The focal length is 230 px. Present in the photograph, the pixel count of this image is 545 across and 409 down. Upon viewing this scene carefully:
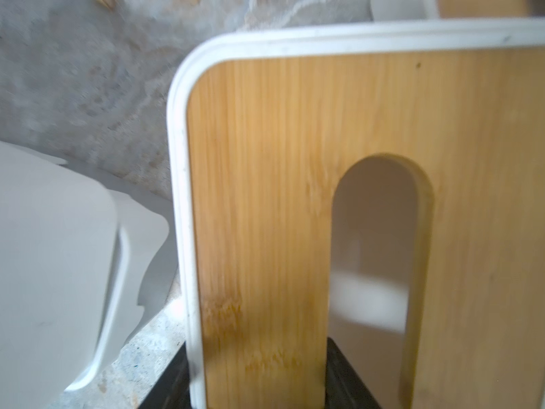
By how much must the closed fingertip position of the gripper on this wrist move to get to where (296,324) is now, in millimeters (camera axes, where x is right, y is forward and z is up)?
(13, -13, 16)

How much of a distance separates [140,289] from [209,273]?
11.4 cm

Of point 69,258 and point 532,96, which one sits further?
point 69,258

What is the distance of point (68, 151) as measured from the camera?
0.227m

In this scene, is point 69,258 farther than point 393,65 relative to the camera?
Yes

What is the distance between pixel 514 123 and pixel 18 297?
0.179 m

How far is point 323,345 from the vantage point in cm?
8.0

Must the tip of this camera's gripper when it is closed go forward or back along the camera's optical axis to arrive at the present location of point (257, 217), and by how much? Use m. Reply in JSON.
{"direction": "back", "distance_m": 0.017}

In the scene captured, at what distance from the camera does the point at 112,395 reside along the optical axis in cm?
23.5

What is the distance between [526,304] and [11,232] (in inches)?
7.15

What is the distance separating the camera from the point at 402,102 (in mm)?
75

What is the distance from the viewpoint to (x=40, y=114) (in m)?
0.228

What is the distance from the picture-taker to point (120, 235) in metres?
0.128

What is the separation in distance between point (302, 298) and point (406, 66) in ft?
0.250

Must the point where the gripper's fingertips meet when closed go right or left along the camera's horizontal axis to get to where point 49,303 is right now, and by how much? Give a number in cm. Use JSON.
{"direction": "left", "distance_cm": 9.3}

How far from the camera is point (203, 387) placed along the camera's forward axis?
0.252 ft

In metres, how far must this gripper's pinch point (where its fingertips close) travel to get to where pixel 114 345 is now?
0.121

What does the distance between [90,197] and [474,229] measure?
16.5cm

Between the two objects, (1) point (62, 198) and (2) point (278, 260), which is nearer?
(2) point (278, 260)

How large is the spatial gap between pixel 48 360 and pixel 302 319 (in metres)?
0.125

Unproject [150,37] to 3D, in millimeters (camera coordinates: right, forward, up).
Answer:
(-114, 215, 144)

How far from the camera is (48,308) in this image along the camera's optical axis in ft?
0.306

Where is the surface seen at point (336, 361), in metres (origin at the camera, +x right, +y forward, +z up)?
(0.021, 0.076, -0.049)

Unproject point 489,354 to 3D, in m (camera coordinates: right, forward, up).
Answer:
(0.077, 0.083, -0.050)

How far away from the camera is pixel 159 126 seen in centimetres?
21.7
